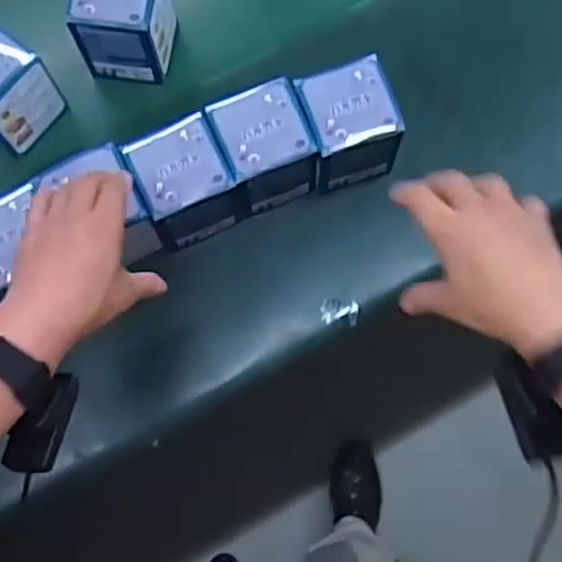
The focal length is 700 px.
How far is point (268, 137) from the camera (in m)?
0.625
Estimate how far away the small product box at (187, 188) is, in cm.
66.4
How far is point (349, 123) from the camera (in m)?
0.632
